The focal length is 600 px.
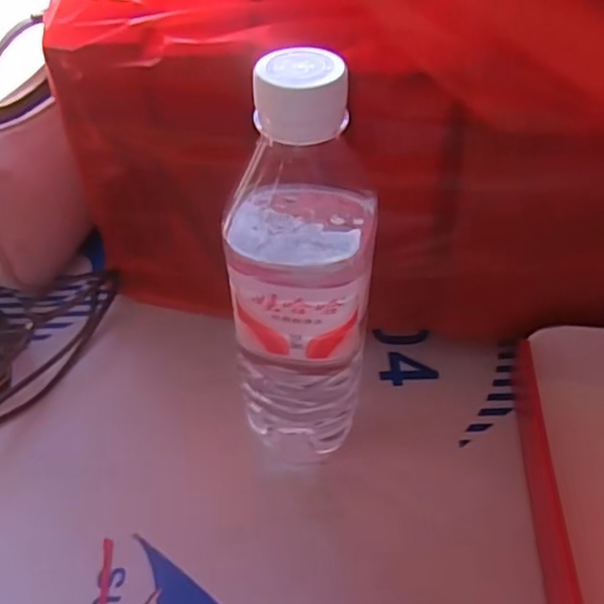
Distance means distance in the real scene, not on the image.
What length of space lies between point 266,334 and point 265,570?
0.429 ft

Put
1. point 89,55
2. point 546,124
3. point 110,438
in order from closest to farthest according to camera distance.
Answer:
1. point 546,124
2. point 89,55
3. point 110,438

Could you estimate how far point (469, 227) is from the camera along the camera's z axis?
340 mm

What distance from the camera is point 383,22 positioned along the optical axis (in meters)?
0.294

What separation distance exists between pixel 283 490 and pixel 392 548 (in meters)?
0.065

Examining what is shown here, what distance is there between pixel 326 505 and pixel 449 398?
0.107 m

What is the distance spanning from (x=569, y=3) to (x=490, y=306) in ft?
0.546

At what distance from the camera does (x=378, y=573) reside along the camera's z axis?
0.308 m

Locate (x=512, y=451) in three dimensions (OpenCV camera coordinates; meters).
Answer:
(0.123, 0.087, 0.351)

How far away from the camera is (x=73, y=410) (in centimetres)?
37.7

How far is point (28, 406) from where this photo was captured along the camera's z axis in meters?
0.380

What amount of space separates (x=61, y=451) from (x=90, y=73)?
0.216m

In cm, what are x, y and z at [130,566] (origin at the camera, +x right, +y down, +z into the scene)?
(-8.8, 13.6, 30.8)

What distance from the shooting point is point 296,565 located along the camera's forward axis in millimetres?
310

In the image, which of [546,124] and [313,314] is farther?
[546,124]

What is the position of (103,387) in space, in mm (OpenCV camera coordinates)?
(-128, 55, 386)

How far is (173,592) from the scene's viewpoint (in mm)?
299

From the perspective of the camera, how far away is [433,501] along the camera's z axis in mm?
330

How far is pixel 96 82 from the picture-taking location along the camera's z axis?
0.328m

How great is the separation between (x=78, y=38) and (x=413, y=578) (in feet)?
1.086

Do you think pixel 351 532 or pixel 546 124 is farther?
pixel 351 532

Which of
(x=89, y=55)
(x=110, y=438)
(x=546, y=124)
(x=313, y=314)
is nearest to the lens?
(x=313, y=314)

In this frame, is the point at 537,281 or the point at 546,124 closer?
the point at 546,124
